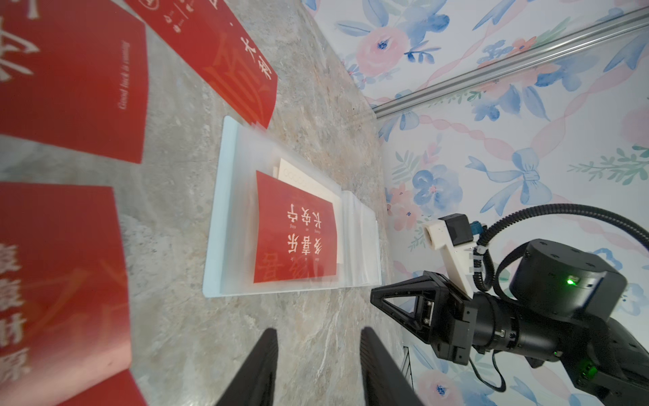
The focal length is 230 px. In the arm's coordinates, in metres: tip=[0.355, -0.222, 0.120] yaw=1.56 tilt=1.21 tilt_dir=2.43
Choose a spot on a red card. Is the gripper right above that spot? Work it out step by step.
Red card: at (73, 45)
Spot straight below the gripper: (177, 319)
Offset right in the picture ~ -0.082 m
Offset up in the picture ~ 0.129 m
Picture right, in the arm's axes = (cos(yaw), sin(yaw)) = (cos(1.56), sin(1.56)) = (0.011, 1.000)
Picture up, in the arm's axes = (-sin(yaw), cos(yaw)) = (-1.000, 0.011)
Move = offset right * picture right + offset up * picture up = -0.082 * (0.011, 1.000) + 0.129 * (-1.000, 0.011) = (-0.130, -0.081) m
Goal = tip + move = (0.355, -0.222) + (-0.130, -0.081) = (0.225, -0.303) m
Distance to move = sqrt((-0.130)**2 + (-0.081)**2) = 0.153 m
Lined up (within 0.02 m)? 0.153 >= 0.02, so no
